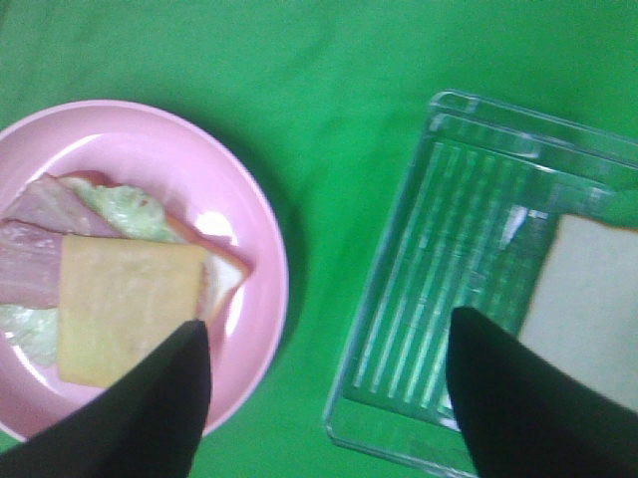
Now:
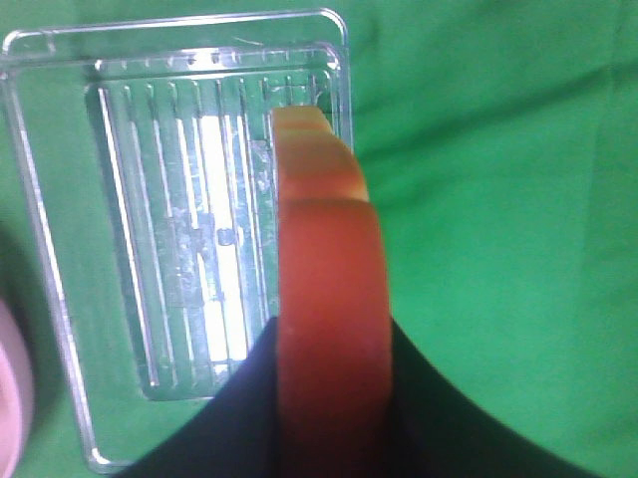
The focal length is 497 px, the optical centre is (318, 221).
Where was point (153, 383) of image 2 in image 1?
[353, 383]
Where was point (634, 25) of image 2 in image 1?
out of view
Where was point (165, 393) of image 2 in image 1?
[360, 396]
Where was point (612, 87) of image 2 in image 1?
out of view
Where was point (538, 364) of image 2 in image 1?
out of view
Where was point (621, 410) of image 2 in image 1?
out of view
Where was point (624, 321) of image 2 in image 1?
out of view
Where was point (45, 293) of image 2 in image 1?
[301, 275]
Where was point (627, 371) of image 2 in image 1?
out of view
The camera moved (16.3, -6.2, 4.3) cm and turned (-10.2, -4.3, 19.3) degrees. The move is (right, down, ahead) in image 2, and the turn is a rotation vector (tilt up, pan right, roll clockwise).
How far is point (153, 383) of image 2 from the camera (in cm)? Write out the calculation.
In image 1: (353, 383)
Lens distortion: small
Corrected for the turn = (353, 383) rotated by (10.2, 4.3, -19.3) degrees = (424, 266)
Shift in x = 424 - 153 = 271 px
Pixels from centre = 424 - 318 = 106 px
Depth = (focal length × move right - pixels from centre × move ahead) / shift = (497 × 16.3 - 106 × 4.3) / 271 = (8101.1 - 455.8) / 271 = 7645.3 / 271 = 28.2 cm
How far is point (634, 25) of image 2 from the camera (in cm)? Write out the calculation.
In image 1: out of view, so can't triangulate
Estimated depth ≈ 21.9 cm
